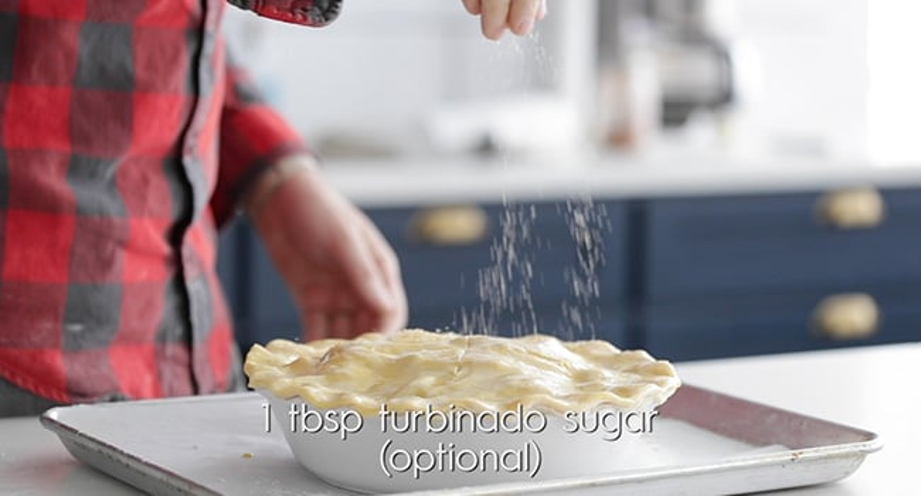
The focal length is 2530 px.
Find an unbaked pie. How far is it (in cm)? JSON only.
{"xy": [462, 373], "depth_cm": 150.7}
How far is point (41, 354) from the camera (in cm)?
182.4
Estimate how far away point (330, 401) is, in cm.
146.0
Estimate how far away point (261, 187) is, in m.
2.08
